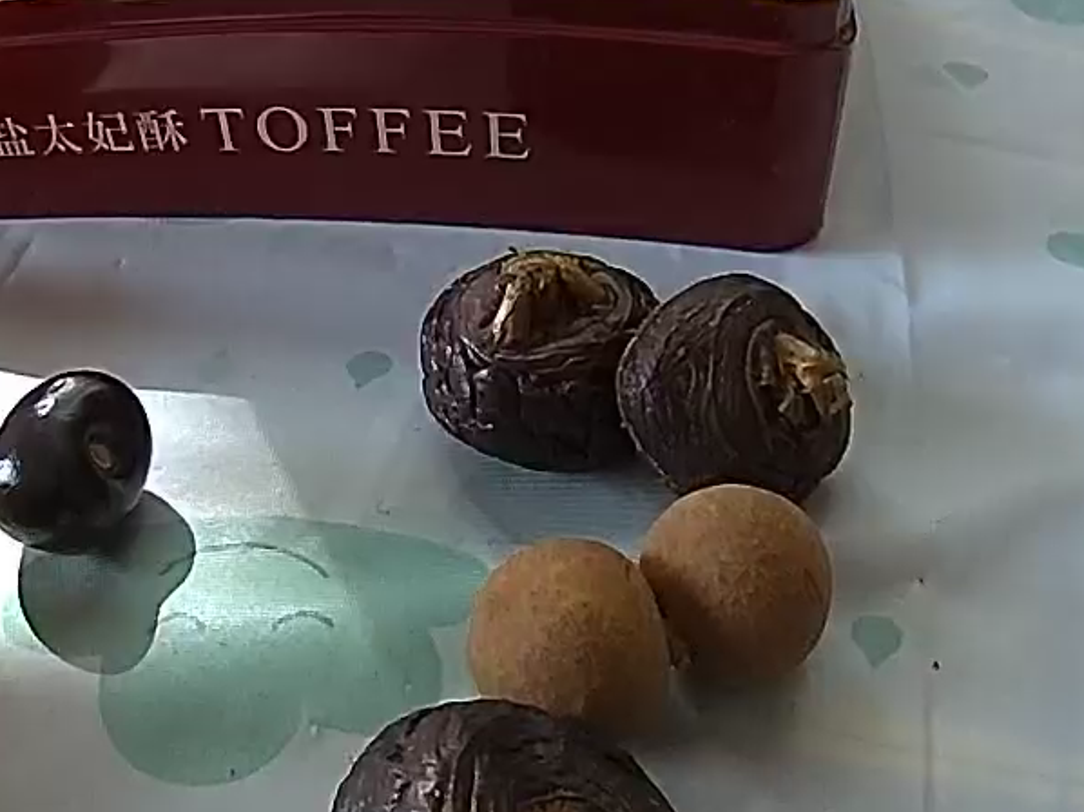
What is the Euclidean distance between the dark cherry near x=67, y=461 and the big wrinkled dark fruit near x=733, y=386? 9.1 cm.
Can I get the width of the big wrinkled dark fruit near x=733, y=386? 3.2 cm.
